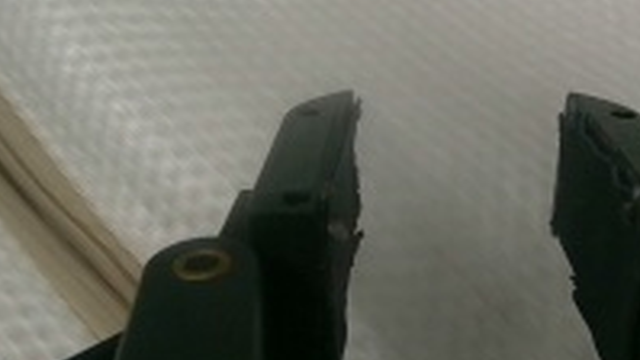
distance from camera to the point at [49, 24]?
15.0 cm
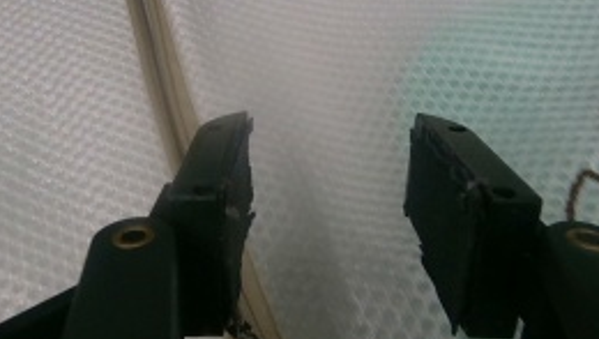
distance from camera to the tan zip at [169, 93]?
16.6 cm
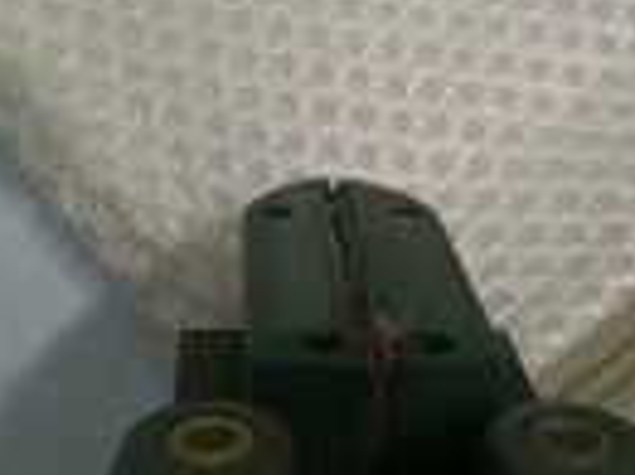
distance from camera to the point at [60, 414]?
10.5 cm
